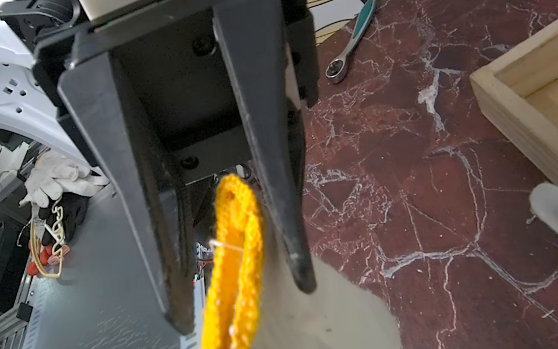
[INFO] depth gap point column 541, row 186 vs point column 124, row 10: 183 mm.
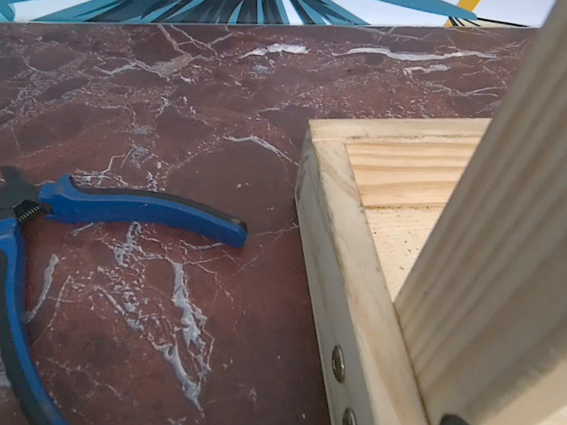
[INFO] depth gap point column 266, row 252 vs point column 97, row 412: 58 mm.
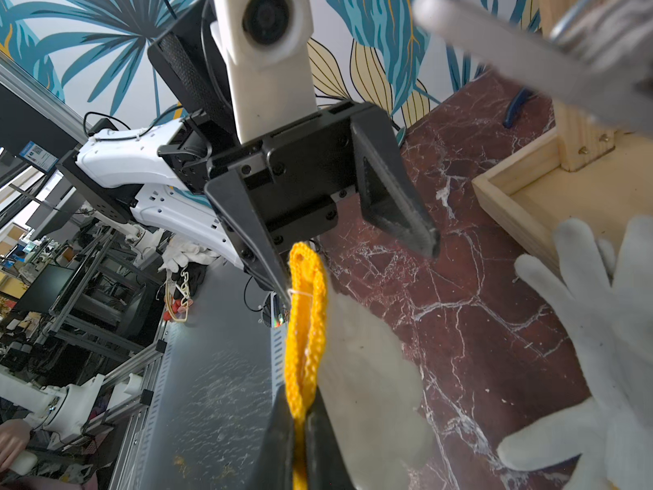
[INFO] depth gap point column 542, row 193 vs point column 344, row 436: 281 mm.
